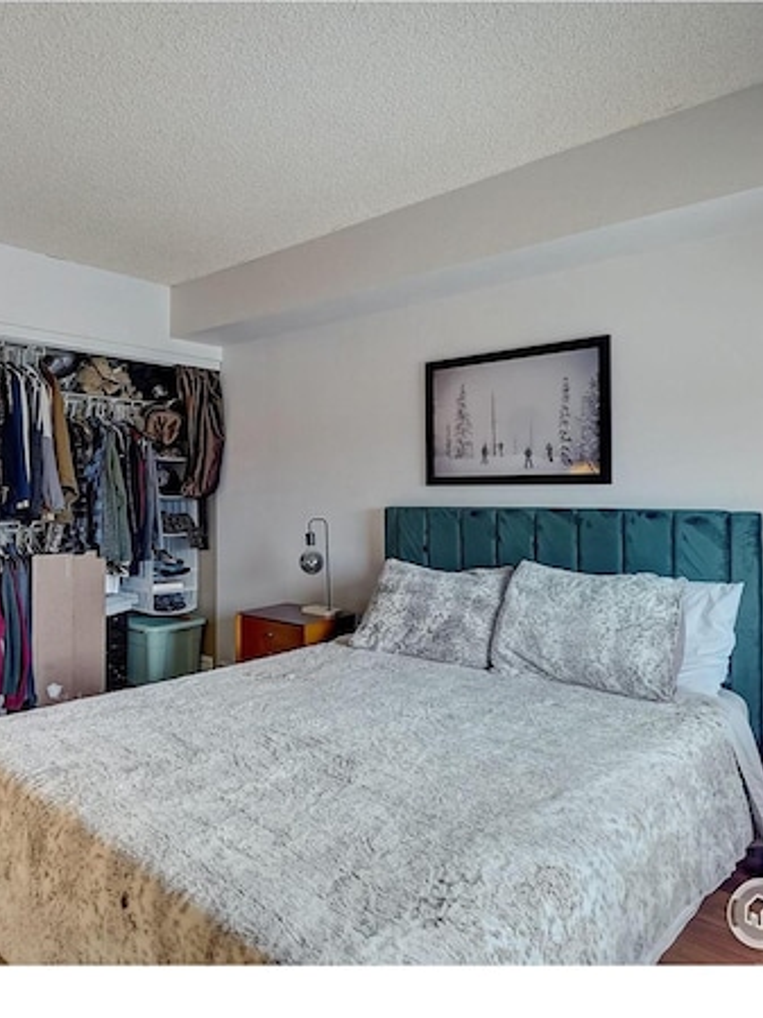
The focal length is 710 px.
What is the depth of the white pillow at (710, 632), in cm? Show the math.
Edge pixels: (714, 582), (700, 695)
True size: about 38.8 cm
Apparent size = sqrt((714 - 700)^2 + (695 - 582)^2) = 114 px
Distance = focal length * true size / apparent size = 710 * 38.8 / 114 = 241.6 cm
